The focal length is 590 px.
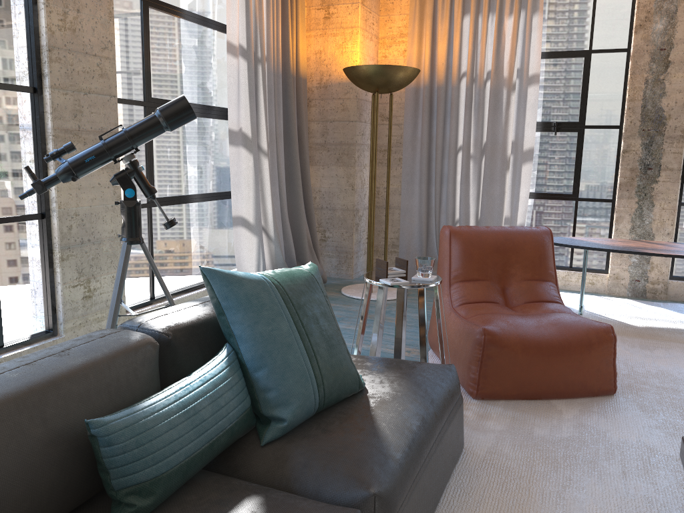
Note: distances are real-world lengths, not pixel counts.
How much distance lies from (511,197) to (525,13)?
1555 millimetres

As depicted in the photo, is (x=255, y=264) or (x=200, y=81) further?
(x=255, y=264)

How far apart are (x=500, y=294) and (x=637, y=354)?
0.98m

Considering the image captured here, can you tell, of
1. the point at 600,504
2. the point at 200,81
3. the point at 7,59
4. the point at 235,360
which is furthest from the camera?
the point at 200,81

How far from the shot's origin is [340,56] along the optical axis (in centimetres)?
528

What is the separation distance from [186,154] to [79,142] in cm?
99

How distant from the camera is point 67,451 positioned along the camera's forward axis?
1237mm

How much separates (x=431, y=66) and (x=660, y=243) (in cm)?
242

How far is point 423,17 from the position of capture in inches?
210

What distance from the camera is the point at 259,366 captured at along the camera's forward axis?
1651 mm

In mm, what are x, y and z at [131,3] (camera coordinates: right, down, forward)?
(-1234, -1489, 3481)

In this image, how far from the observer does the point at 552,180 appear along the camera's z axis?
5292mm

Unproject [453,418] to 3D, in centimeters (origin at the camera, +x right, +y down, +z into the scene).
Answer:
(40, 59, 215)

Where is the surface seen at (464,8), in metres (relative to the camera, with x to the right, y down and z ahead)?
(1.07, -2.17, 5.17)

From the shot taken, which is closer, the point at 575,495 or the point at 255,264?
the point at 575,495

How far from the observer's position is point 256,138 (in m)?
4.37

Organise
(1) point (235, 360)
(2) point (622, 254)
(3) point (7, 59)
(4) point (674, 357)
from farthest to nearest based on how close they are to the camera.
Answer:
(2) point (622, 254)
(4) point (674, 357)
(3) point (7, 59)
(1) point (235, 360)

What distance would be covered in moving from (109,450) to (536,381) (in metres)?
2.15

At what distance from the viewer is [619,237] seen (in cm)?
507

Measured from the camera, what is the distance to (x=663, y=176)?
4874 mm

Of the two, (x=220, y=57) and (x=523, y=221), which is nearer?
(x=220, y=57)

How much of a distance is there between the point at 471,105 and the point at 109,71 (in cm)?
311

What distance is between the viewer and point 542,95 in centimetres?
522
